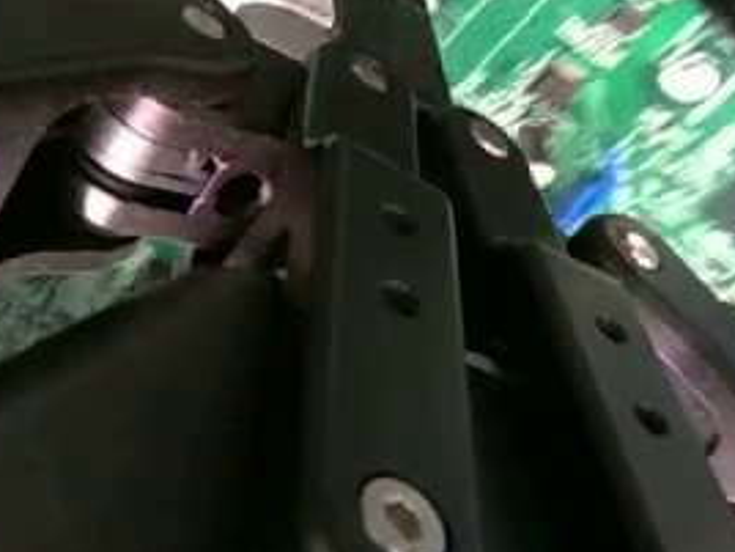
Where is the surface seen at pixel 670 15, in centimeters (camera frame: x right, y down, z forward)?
(4.8, -4.2, 17.6)

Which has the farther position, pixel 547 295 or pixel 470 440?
pixel 547 295

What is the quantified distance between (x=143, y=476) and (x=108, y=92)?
0.155ft

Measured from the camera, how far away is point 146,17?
0.11 m

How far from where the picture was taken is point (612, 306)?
109 mm

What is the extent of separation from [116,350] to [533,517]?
0.118 feet

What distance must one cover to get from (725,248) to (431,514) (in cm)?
15.3

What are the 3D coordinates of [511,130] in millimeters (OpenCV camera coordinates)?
(25, -25, 191)

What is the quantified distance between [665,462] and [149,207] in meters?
0.06

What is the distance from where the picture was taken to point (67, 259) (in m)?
0.12

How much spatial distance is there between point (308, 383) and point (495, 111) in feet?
0.39

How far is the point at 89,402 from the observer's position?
0.241 feet

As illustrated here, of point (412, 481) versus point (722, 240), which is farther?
point (722, 240)

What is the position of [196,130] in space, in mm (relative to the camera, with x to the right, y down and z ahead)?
(-19, -16, 118)

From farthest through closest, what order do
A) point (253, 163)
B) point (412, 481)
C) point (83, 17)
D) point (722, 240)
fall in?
point (722, 240), point (253, 163), point (83, 17), point (412, 481)

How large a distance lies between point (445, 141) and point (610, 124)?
0.07m

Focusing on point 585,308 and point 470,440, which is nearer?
point 470,440

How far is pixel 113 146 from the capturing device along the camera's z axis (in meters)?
0.12

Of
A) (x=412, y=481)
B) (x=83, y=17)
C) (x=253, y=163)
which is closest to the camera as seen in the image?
(x=412, y=481)

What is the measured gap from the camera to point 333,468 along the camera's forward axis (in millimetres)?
71

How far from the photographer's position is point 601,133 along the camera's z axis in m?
0.19

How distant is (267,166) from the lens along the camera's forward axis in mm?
127

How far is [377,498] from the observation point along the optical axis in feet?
0.23
